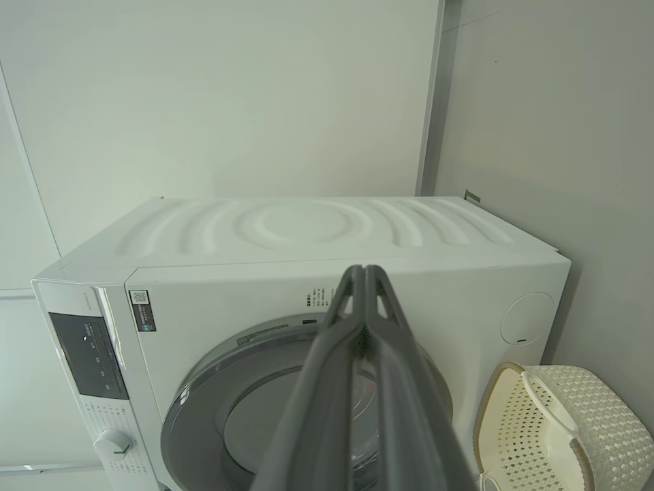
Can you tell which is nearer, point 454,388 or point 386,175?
point 454,388

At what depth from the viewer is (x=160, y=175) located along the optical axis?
92.8 cm

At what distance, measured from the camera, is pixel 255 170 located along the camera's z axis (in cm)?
94.9

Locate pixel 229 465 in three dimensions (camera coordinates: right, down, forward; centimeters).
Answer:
(-17.2, 38.3, 55.9)

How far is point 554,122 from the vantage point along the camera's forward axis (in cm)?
56.4

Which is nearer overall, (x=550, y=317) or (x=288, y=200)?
(x=550, y=317)

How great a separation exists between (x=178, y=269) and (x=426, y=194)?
2.629ft

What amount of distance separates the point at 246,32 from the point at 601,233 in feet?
2.811

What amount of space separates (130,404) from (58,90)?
781 millimetres

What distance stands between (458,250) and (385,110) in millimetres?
534

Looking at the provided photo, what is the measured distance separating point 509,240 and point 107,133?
96.6 cm

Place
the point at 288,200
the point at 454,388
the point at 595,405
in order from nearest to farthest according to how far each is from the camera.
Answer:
the point at 595,405, the point at 454,388, the point at 288,200

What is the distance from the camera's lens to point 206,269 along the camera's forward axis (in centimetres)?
46.7

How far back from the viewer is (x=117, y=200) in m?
0.938

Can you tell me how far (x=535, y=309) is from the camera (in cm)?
51.0

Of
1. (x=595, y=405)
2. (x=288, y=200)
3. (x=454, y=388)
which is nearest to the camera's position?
(x=595, y=405)

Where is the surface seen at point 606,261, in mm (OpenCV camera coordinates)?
(412, 22, 455)

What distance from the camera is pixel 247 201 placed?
0.794 meters

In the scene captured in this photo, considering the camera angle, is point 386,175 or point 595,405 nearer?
point 595,405

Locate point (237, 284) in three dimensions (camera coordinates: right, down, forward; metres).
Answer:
(-0.119, 0.053, 0.449)

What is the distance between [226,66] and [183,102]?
138 mm

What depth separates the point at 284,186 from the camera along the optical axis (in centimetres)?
97.2

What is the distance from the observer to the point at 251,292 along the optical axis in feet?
1.496
